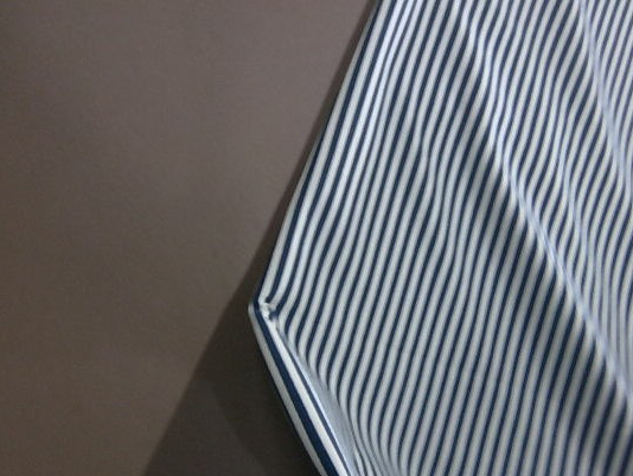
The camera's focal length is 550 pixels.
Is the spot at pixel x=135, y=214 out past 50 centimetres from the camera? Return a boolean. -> false
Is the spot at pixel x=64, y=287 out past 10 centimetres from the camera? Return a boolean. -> true
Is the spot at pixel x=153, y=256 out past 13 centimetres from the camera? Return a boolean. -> true
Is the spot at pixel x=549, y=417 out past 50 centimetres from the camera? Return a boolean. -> false
